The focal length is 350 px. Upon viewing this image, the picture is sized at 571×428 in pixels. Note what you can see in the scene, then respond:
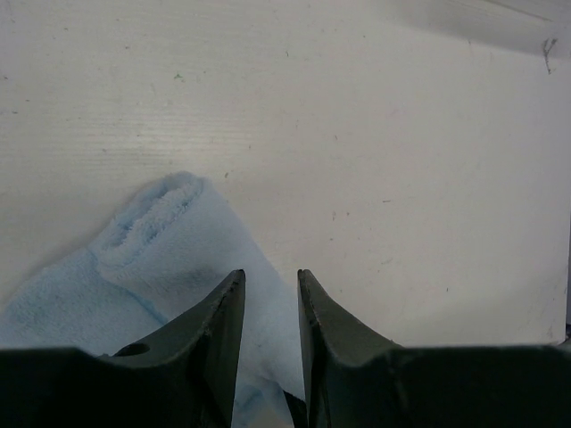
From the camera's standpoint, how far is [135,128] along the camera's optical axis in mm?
212

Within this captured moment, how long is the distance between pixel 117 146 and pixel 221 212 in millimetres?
74

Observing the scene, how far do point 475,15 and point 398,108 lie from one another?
160 millimetres

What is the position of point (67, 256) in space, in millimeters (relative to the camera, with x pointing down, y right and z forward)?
(23, -129, 198)

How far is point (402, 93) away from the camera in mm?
326

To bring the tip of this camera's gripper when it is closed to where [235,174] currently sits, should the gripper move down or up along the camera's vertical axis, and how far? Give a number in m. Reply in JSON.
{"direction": "up", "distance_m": 0.055}

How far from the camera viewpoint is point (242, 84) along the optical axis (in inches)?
9.65

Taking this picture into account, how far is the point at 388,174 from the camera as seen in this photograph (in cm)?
32.6

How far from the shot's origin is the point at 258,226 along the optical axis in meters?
0.261

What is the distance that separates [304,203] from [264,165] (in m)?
0.046

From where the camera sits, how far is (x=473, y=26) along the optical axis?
1.221 ft

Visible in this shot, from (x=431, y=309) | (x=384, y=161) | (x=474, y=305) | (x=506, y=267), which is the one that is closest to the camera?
(x=384, y=161)

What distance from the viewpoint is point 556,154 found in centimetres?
49.4

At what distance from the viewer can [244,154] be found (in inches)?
9.86

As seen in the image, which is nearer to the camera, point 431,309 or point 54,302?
point 54,302

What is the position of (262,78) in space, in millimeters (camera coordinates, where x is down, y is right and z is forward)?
(-101, -21, 252)

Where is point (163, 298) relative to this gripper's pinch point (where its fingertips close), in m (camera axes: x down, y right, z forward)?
(0.026, -0.070, 0.064)

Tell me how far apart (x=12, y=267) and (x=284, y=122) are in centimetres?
19.3

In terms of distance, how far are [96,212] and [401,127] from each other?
0.265 metres

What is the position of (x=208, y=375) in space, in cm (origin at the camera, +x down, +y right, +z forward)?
(3.4, -1.8, 7.3)

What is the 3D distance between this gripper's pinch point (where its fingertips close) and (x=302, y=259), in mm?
137

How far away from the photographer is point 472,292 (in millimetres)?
415

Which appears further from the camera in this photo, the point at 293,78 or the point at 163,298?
the point at 293,78

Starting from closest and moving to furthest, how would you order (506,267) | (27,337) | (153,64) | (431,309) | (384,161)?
(27,337)
(153,64)
(384,161)
(431,309)
(506,267)

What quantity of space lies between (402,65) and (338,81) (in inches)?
3.14

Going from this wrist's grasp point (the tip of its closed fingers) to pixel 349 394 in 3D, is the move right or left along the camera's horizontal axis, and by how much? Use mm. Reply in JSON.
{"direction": "right", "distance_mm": 17}

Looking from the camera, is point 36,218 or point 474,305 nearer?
point 36,218
